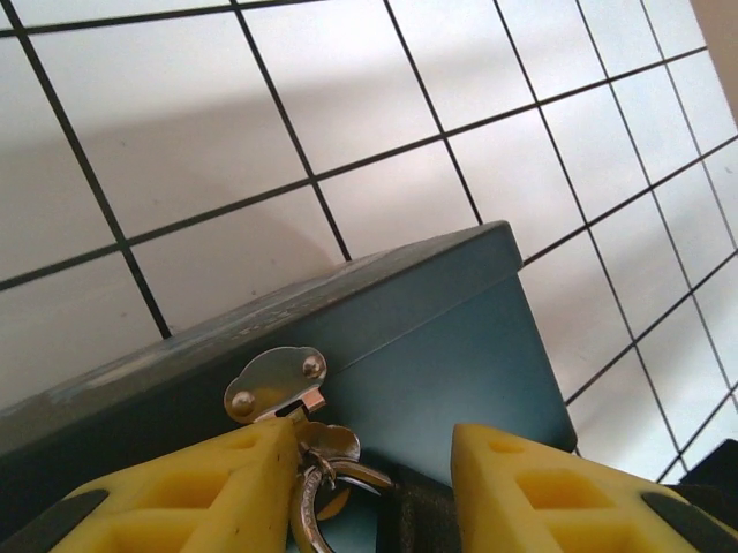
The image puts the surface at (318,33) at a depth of twenty-six centimetres.
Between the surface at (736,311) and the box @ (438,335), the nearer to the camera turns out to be the box @ (438,335).
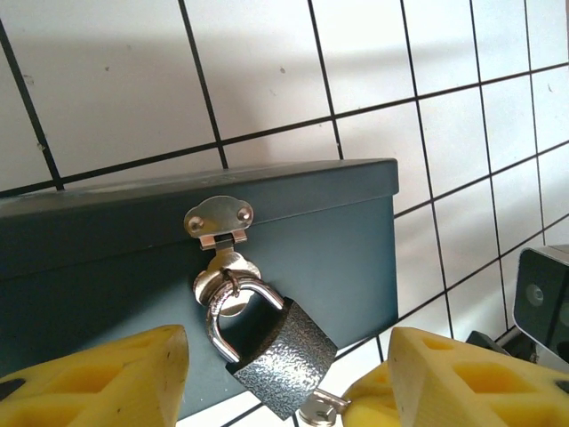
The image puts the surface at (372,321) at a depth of fifteen centimetres.
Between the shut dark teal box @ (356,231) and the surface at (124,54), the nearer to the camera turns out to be the shut dark teal box @ (356,231).
